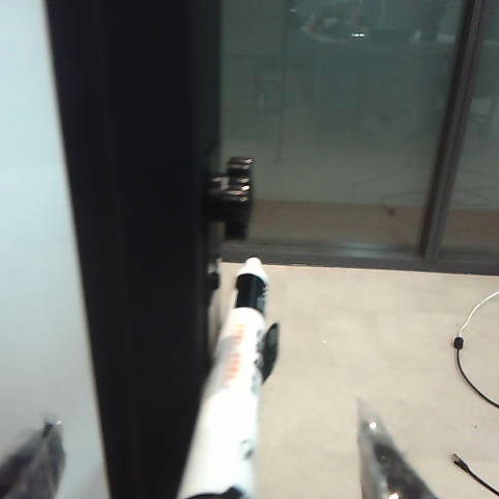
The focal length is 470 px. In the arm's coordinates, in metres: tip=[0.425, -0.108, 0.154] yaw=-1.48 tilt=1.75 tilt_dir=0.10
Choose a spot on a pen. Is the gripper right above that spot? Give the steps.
Pen: at (231, 399)
Spot straight below the gripper: (208, 460)
Gap right in the picture ≈ 0.003 m
Gap up in the picture ≈ 0.018 m
Picture right, in the arm's axes = (cos(yaw), sin(yaw)) = (cos(-1.48), sin(-1.48)) = (0.091, -0.996)
Picture up, in the arm's axes = (-sin(yaw), cos(yaw)) = (0.996, 0.091)
Move = gap right · picture right + gap up · picture up = 0.003 · (0.091, -0.996) + 0.018 · (0.996, 0.091) = (0.018, -0.001) m
Target = tip + move = (0.425, -0.108) + (0.018, -0.001) = (0.443, -0.109) m
Length of the move = √(0.018² + (-0.001)²) = 0.018 m
Lined up (within 0.02 m)? 0.018 < 0.02, so yes
